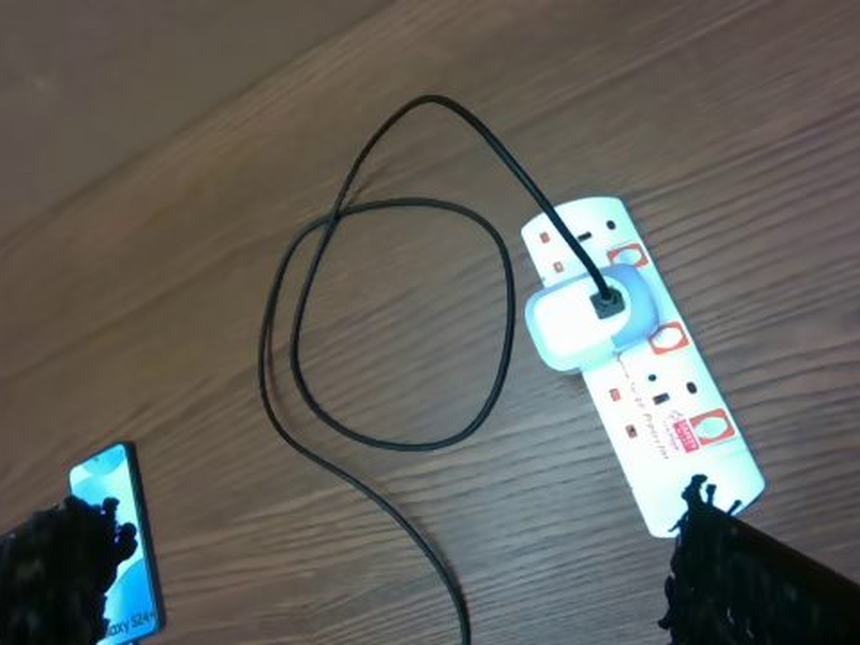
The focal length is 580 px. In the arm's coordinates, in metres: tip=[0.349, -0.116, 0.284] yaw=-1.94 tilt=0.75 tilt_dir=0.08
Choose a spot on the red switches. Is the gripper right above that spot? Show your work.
Red switches: at (699, 430)
Going straight down, the gripper lands at: (579, 476)
Gap right in the picture ≈ 0.068 m
Gap up in the picture ≈ 0.026 m
Picture right, in the arm's axes = (cos(yaw), sin(yaw)) = (cos(-1.94), sin(-1.94)) = (-0.361, -0.933)
Picture up, in the arm's axes = (-sin(yaw), cos(yaw)) = (0.933, -0.361)
Move = gap right × picture right + gap up × picture up = 0.068 × (-0.361, -0.933) + 0.026 × (0.933, -0.361) = (0.000, -0.073) m
New position = tip + move = (0.349, -0.116) + (0.000, -0.073) = (0.349, -0.189) m
Distance to move = √(0.000² + (-0.073)²) = 0.073 m
Lined up (within 0.02 m)? 0.073 ≥ 0.02, so no
